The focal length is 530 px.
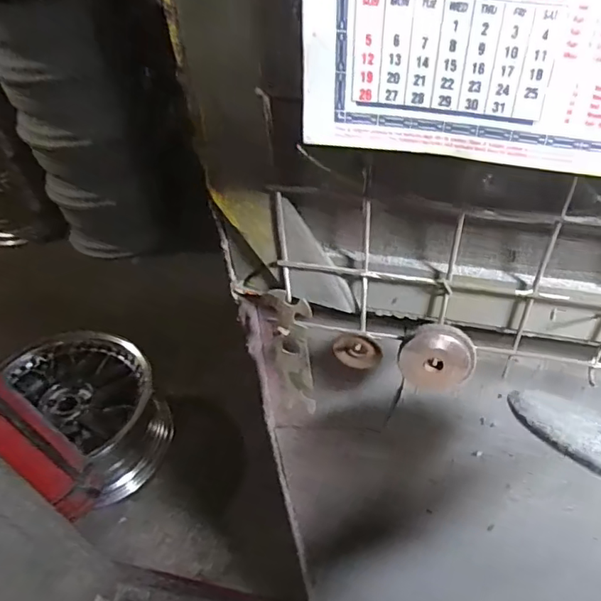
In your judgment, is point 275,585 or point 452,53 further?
point 275,585

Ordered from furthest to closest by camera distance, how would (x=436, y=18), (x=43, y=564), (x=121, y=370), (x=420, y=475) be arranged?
(x=121, y=370) > (x=43, y=564) > (x=420, y=475) > (x=436, y=18)

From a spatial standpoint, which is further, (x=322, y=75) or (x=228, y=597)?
(x=228, y=597)

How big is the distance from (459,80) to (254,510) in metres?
1.31

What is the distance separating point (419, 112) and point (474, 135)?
0.077 feet

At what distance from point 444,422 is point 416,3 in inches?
14.89

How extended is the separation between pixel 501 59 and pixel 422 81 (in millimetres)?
29

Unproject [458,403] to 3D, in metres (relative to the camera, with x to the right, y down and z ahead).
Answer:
(0.146, 0.095, 0.466)

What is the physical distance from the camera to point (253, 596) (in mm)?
1217

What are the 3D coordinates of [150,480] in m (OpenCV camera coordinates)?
(-0.406, 0.500, 1.464)

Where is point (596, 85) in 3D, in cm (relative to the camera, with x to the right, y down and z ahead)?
(10.7, -7.7, 18.8)

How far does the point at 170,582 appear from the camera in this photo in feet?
4.20

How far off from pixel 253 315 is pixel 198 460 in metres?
1.13

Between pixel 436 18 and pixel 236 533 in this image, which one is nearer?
pixel 436 18

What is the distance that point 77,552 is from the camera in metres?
1.07

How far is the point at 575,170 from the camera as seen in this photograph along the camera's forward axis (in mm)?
205

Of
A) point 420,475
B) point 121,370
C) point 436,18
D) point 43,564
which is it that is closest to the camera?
point 436,18

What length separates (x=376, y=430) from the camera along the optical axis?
50.8 cm

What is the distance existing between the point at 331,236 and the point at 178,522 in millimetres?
1245

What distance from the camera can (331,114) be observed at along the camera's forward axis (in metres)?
0.22

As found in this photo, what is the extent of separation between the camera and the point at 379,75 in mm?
210

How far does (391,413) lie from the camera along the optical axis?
489 millimetres

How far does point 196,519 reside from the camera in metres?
1.37
